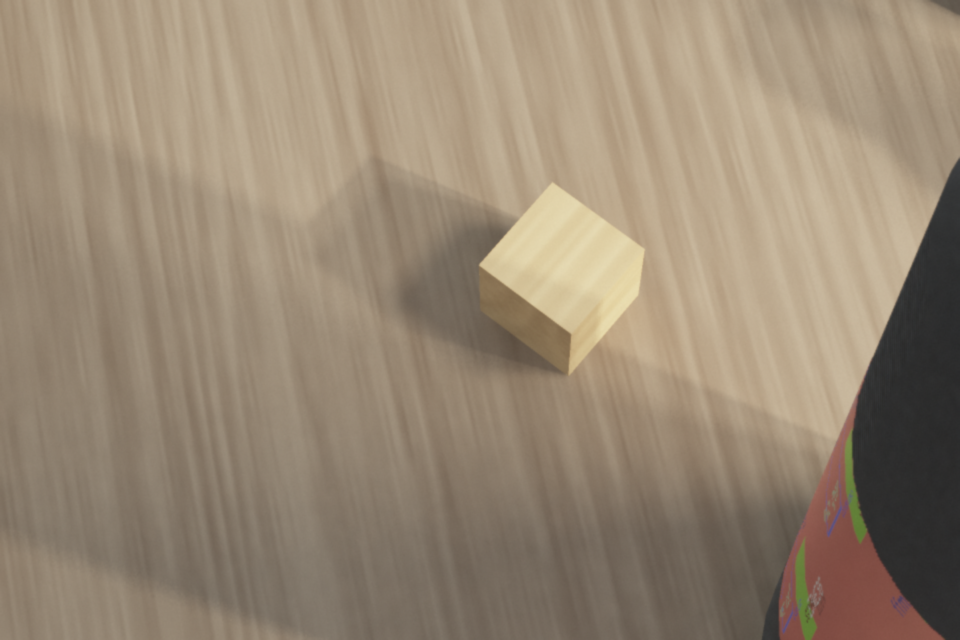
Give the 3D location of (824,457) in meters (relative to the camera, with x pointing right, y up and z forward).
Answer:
(0.087, -0.035, 0.560)

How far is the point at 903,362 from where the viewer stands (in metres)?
0.346

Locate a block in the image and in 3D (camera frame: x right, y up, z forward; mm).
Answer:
[560, 278], at (20, 10, 548)

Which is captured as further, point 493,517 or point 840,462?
point 493,517

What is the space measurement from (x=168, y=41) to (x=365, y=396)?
118mm

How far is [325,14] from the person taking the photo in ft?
2.002

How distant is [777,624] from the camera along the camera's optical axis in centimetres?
50.8

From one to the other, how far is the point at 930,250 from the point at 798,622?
0.165 metres

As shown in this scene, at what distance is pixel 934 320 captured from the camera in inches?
12.71

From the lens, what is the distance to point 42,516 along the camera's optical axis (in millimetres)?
557

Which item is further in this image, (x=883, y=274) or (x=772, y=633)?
(x=883, y=274)

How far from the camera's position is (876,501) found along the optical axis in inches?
14.96

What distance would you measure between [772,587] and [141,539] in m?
0.157

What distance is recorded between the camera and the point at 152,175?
592 millimetres

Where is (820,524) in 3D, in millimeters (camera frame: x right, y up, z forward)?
(67, -40, 437)

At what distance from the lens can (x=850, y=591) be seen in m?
0.417

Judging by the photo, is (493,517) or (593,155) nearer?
(493,517)

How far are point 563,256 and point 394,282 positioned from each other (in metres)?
0.053
